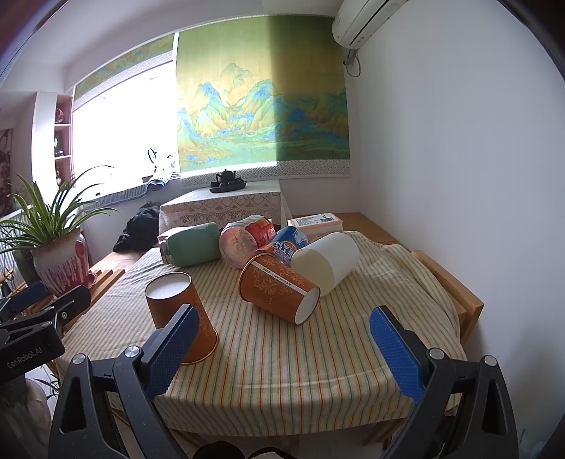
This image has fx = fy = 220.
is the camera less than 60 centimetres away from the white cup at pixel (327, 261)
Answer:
yes
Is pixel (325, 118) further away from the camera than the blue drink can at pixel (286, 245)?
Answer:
yes
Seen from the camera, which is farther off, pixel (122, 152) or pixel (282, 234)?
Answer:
pixel (122, 152)
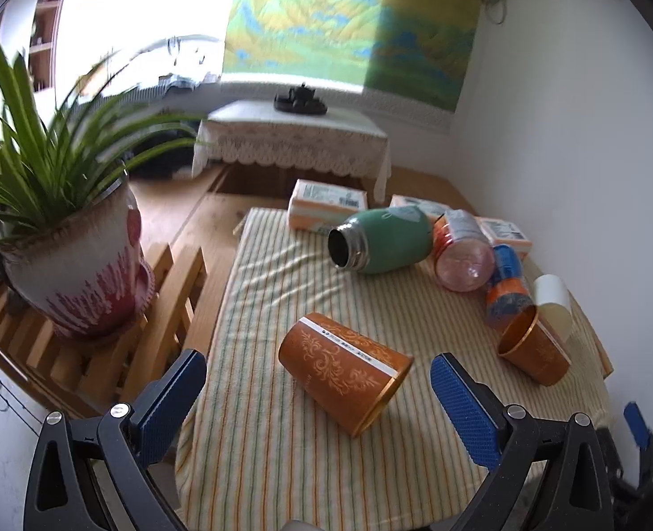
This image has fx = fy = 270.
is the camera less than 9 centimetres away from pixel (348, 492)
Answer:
no
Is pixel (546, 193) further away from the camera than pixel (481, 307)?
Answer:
yes
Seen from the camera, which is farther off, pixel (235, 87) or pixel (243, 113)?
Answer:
pixel (235, 87)
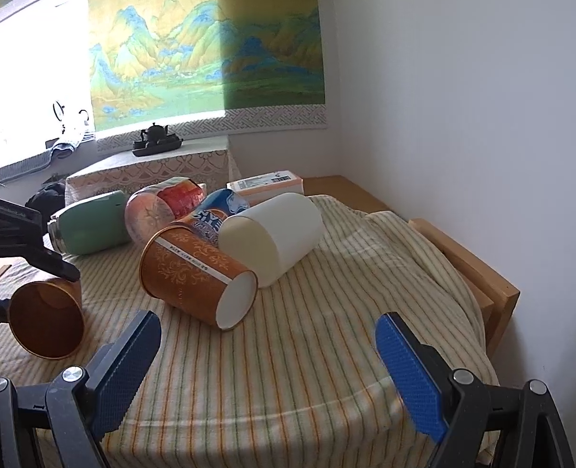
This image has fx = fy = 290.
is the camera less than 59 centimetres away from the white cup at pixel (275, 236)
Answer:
yes
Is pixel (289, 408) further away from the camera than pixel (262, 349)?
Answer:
no
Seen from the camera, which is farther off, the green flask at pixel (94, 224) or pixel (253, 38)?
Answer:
pixel (253, 38)
